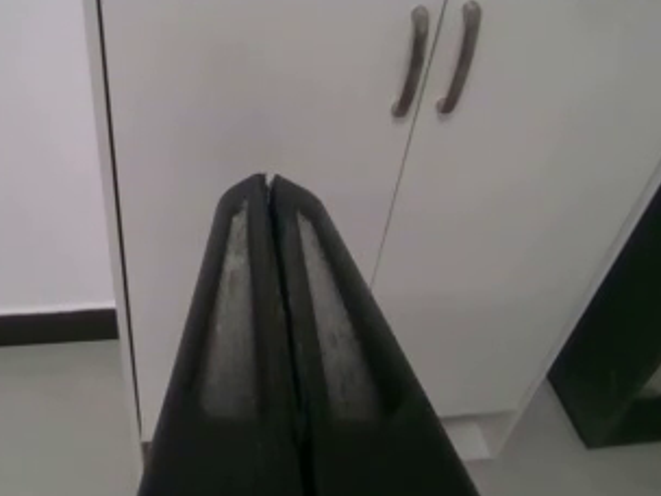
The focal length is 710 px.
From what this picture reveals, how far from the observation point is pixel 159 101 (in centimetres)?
53.6

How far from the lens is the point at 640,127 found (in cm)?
70.3

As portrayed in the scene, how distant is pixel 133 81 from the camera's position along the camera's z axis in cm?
51.8

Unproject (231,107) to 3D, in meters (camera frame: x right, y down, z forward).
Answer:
(-0.079, -0.112, 0.562)

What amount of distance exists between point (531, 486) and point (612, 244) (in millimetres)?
499

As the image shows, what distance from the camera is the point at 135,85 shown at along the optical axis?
1.705 feet

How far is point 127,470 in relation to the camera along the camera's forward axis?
103.6cm

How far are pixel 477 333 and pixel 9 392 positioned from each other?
2.351 ft

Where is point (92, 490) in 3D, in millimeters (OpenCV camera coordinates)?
(-346, 355, 1009)

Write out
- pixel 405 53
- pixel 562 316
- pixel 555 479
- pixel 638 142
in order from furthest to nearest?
1. pixel 555 479
2. pixel 562 316
3. pixel 638 142
4. pixel 405 53

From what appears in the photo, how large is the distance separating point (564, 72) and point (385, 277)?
0.26 m

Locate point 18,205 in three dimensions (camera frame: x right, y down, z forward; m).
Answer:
(-0.436, -0.059, 0.948)

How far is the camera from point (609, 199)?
76.6 centimetres

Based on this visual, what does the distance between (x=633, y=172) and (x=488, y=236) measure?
147 millimetres

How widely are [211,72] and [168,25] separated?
2.09 inches

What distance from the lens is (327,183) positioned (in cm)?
65.1

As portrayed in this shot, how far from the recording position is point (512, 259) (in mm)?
801

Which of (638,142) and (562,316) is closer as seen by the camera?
(638,142)

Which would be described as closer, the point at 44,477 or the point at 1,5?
the point at 1,5

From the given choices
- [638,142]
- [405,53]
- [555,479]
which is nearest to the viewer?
[405,53]

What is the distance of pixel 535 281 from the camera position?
2.762ft

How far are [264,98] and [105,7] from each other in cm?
14.7

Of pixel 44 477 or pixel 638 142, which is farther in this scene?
pixel 44 477
